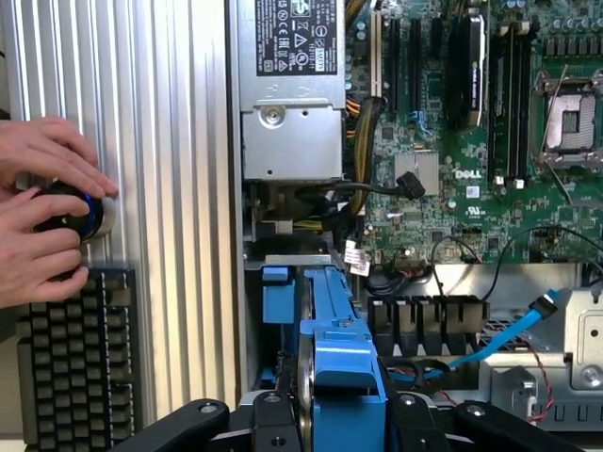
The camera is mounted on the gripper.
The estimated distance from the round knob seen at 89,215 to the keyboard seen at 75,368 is 16.8 centimeters.
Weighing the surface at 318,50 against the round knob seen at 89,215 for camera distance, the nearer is the surface at 318,50.
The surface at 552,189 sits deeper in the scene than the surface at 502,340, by 10.7 centimeters.
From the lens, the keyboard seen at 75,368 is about 39.4 centimeters away.
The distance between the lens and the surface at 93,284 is 38.4 centimeters.
